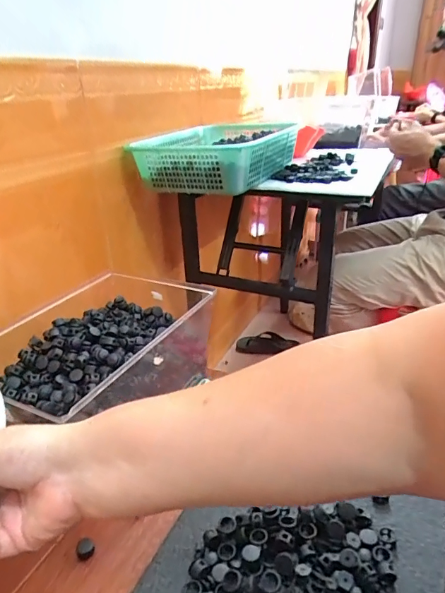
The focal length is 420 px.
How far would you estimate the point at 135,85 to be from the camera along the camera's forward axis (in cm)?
117.0

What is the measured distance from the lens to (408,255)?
1.02 metres

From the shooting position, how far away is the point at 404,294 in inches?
40.04

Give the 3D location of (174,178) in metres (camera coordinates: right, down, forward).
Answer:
(-0.107, -0.261, 0.943)

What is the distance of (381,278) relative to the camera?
1.03 m

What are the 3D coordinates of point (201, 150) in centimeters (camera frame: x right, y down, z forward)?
(-4.2, -29.5, 86.0)

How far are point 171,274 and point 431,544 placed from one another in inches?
35.80

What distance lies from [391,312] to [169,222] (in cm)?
62.7

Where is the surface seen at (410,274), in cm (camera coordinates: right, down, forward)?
(44.8, -5.3, 101.2)

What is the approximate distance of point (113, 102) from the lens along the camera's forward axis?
1187 mm

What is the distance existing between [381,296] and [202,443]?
0.88m

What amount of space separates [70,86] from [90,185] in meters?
0.20

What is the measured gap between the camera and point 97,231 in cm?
106.3

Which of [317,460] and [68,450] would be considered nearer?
[317,460]

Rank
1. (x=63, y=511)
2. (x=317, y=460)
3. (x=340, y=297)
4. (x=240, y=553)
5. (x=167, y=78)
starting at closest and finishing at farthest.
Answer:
(x=317, y=460) → (x=63, y=511) → (x=240, y=553) → (x=340, y=297) → (x=167, y=78)

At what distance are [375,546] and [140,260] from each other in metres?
0.90

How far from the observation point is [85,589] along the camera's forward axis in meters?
0.39

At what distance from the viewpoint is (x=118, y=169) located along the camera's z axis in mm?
987

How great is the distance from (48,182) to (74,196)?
0.07m

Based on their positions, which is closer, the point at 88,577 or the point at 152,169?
the point at 88,577

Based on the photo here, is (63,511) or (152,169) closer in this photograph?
(63,511)

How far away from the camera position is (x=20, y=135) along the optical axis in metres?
0.82

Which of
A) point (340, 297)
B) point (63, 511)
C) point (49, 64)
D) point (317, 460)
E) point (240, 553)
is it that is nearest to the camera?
point (317, 460)
